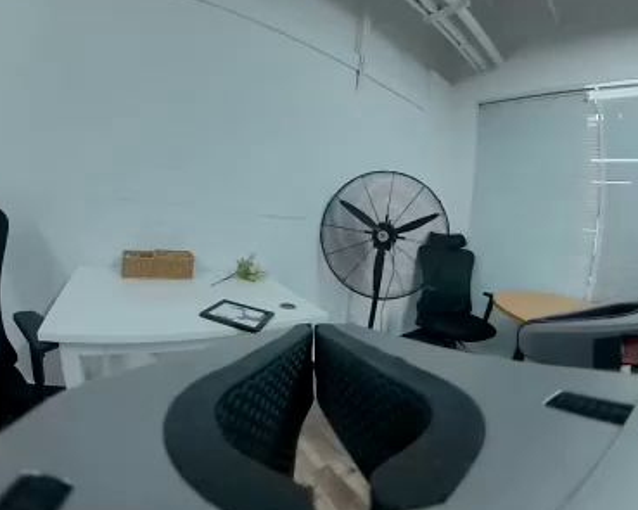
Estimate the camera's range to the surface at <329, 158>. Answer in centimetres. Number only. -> 150.9
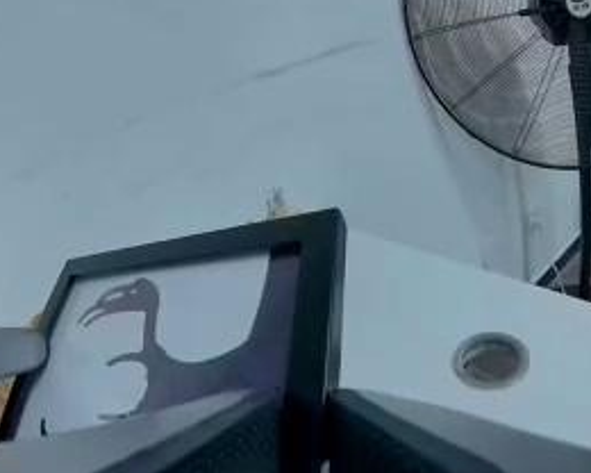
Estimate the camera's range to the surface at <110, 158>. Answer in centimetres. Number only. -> 52.2
